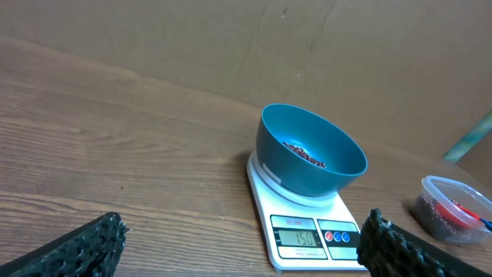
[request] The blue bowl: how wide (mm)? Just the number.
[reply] 137
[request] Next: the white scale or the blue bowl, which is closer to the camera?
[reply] white scale
